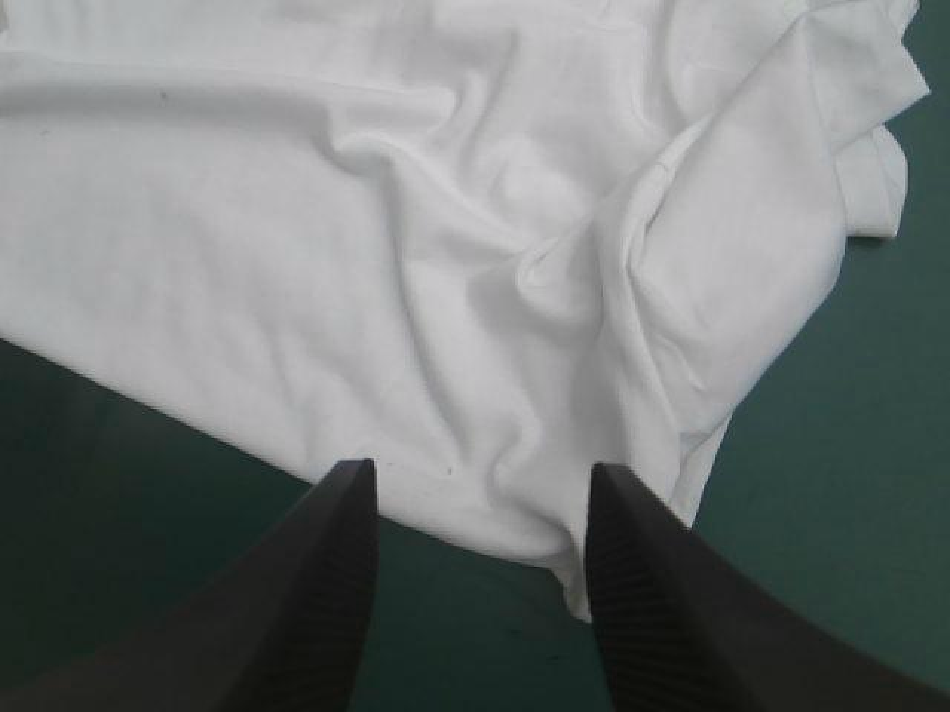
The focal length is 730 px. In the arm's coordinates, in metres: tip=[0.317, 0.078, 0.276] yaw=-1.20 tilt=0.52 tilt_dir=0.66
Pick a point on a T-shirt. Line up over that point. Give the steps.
T-shirt: pixel (594, 298)
Going straight down, the gripper lands at: (544, 458)
Error right in the picture ≈ 0.019 m
Error up in the picture ≈ 0.063 m
Picture right, in the arm's axes = (cos(yaw), sin(yaw)) = (cos(-1.20), sin(-1.20)) = (0.362, -0.932)
Picture up, in the arm's axes = (-sin(yaw), cos(yaw)) = (0.932, 0.362)
Move = error right × picture right + error up × picture up = 0.019 × (0.362, -0.932) + 0.063 × (0.932, 0.362) = (0.066, 0.005) m
Target = tip + move = (0.317, 0.078) + (0.066, 0.005) = (0.383, 0.083) m
Length of the move = √(0.066² + 0.005²) = 0.066 m
Lined up before moving (within 0.02 m)? 0.066 ≥ 0.02, so no
